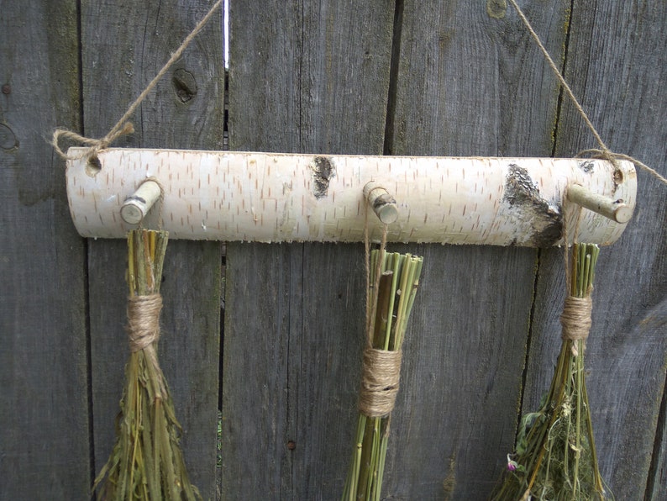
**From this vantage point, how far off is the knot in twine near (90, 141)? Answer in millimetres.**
The camera is 457 millimetres from the knot in twine near (90, 141).

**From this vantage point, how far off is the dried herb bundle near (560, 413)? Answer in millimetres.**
The camera is 477 millimetres from the dried herb bundle near (560, 413).

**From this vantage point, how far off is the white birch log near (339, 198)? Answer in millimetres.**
The camera is 464 millimetres from the white birch log near (339, 198).

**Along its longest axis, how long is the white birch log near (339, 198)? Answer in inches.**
close to 15.8 inches

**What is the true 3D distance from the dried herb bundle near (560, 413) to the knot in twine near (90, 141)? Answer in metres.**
Looks like 0.388 metres.

